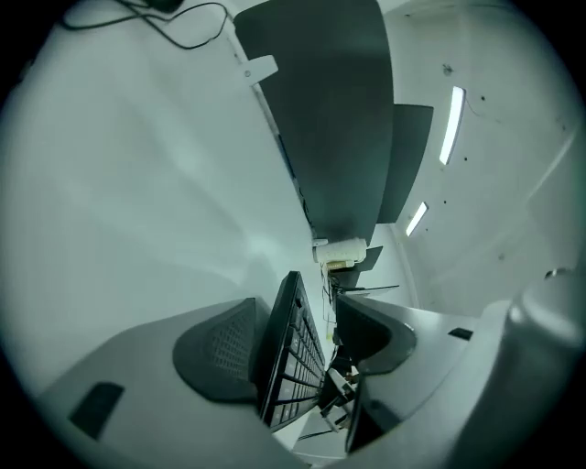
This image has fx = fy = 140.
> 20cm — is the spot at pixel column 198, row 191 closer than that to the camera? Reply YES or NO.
YES
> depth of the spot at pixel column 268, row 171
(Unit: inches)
8.7in
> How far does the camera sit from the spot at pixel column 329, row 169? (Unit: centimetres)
31.2cm
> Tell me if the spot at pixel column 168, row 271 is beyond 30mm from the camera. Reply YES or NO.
YES
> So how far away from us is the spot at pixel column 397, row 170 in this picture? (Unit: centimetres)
42.2cm
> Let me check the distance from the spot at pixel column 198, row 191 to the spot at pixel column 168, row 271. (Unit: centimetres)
5.8cm
